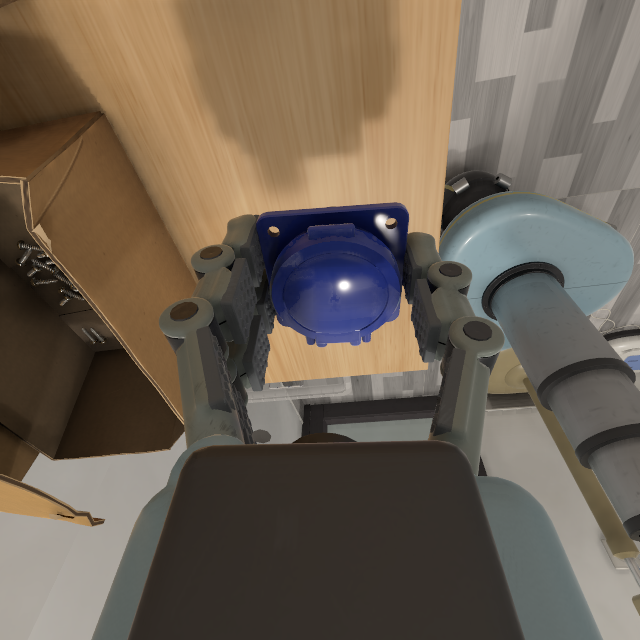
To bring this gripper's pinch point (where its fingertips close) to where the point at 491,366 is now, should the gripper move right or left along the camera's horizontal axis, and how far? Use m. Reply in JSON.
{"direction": "right", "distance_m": 0.043}

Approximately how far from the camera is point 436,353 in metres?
0.111

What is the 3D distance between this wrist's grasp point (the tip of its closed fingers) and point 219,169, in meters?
0.120

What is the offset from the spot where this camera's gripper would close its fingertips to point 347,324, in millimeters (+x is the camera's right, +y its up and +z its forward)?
(5, -25, -5)

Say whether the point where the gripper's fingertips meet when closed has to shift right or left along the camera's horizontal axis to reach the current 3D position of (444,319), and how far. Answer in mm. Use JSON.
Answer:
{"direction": "right", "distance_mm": 31}

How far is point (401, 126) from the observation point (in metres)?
0.193

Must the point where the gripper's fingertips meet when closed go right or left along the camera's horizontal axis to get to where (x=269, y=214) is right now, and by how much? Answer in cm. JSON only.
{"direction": "left", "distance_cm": 2.5}

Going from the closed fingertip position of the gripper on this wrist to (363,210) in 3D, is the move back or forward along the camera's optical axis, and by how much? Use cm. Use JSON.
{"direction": "back", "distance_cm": 2.3}

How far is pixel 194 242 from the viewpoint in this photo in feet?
0.811

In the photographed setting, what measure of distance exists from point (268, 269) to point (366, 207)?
0.152ft

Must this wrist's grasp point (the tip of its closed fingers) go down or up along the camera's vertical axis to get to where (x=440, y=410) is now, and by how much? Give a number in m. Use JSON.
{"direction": "down", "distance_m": 0.045}

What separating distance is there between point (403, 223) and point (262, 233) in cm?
5.3

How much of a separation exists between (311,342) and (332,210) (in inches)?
2.29

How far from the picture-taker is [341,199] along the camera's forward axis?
0.223m

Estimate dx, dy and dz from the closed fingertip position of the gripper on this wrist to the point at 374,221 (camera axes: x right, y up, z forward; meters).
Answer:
(0.014, 0.013, -0.020)

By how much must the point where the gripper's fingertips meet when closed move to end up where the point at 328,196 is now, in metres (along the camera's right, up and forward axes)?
(-0.001, 0.058, 0.078)

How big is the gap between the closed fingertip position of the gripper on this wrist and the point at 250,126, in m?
0.112

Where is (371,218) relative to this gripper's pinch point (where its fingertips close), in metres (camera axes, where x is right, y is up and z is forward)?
(0.013, 0.014, -0.021)

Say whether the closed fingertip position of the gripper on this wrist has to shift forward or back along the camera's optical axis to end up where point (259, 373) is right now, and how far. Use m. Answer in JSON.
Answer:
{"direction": "back", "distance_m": 0.022}

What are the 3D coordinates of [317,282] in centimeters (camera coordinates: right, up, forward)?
(-0.1, 1.4, 12.4)
